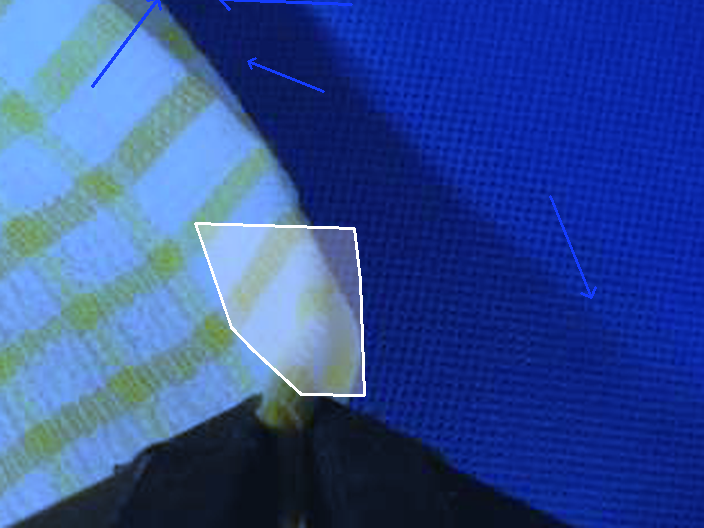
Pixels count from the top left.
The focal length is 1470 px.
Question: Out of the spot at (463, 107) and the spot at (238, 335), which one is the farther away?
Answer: The spot at (463, 107).

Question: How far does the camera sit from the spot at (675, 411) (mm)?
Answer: 207 mm.

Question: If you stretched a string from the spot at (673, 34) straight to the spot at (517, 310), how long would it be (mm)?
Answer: 50 mm.

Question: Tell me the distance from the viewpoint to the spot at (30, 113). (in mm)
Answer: 195 mm.

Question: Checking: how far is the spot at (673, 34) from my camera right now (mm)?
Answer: 226 mm.

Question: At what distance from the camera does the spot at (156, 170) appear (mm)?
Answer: 192 mm.

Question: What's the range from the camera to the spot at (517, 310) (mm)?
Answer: 212 mm.

